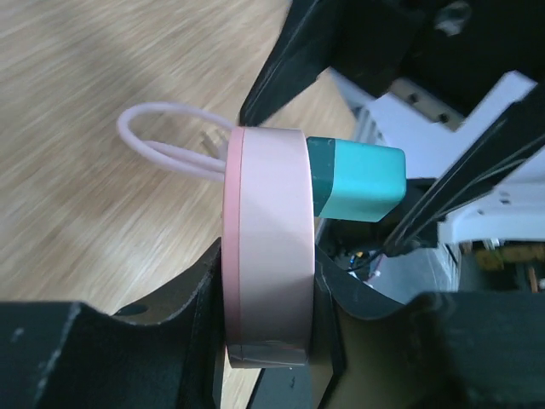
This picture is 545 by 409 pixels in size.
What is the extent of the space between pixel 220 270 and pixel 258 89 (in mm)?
93

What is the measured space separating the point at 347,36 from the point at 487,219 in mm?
278

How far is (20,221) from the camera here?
0.214 m

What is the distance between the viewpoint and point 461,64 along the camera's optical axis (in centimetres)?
16.0

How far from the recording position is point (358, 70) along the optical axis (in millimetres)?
194

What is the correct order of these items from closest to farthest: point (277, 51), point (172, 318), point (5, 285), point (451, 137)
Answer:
point (172, 318), point (277, 51), point (5, 285), point (451, 137)

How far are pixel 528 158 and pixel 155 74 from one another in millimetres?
301

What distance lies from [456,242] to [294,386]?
24.6 cm

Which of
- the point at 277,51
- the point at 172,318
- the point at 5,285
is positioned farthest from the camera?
the point at 5,285

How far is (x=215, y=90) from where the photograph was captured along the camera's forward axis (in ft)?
1.220

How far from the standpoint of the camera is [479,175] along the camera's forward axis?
130mm

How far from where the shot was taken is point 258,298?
0.100 meters

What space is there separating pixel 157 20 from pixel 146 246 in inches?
8.83

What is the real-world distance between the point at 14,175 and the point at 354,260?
0.416m

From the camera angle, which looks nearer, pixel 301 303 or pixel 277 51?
pixel 301 303

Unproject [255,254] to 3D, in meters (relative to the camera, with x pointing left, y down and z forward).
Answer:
(0.005, 0.014, 0.100)

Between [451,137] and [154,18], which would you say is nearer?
[154,18]

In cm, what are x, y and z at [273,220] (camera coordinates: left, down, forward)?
(0.0, 0.4, 10.1)

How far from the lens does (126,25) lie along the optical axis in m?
0.301

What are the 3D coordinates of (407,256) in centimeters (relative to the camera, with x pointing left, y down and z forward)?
(-27.6, 10.2, 68.7)

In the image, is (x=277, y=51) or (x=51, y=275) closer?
(x=277, y=51)

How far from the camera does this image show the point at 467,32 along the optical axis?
0.493ft

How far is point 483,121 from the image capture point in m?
0.608
